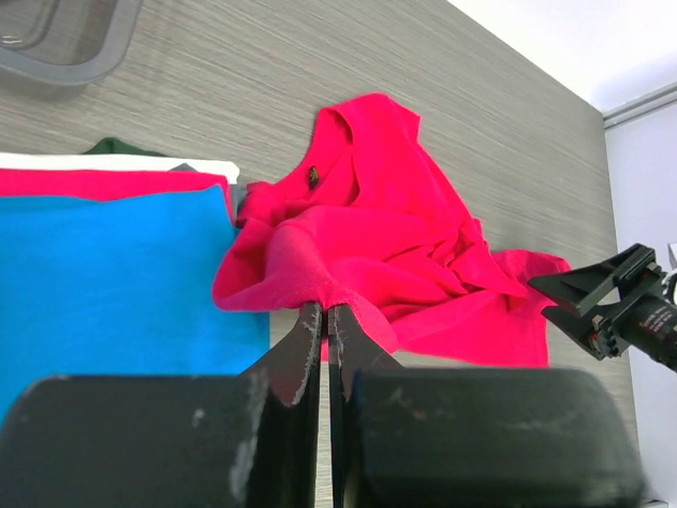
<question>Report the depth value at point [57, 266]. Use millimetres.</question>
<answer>237</answer>
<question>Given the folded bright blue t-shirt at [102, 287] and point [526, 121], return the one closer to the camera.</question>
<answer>folded bright blue t-shirt at [102, 287]</answer>
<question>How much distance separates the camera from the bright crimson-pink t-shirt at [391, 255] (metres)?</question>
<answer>0.44</answer>
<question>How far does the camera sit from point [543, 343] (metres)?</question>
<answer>0.57</answer>
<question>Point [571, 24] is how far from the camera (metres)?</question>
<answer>0.67</answer>
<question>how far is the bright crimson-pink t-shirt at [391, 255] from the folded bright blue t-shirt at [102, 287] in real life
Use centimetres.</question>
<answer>28</answer>
